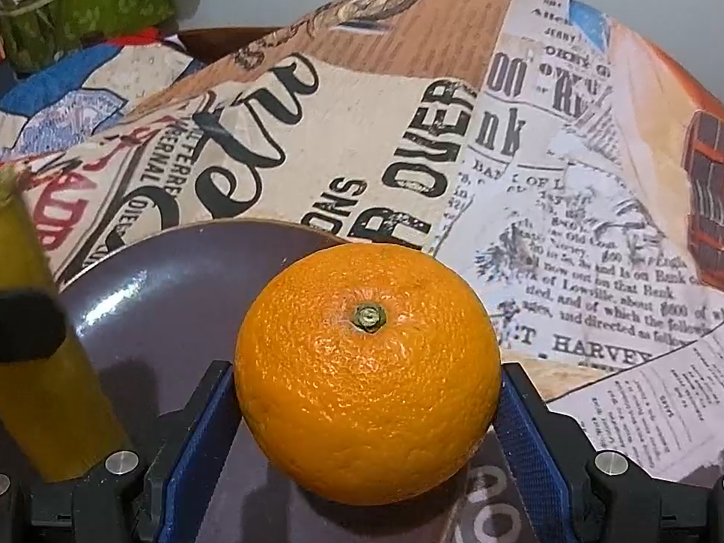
The small mandarin, as compared with the newspaper-print cloth seen at (510, 134), is found further to the left in the image.
Pushing the small mandarin to the newspaper-print cloth seen at (510, 134) moves it, in depth from the camera, farther
The way the newspaper-print cloth seen at (510, 134) must go, vertically in the frame, to land at the small mandarin is down.
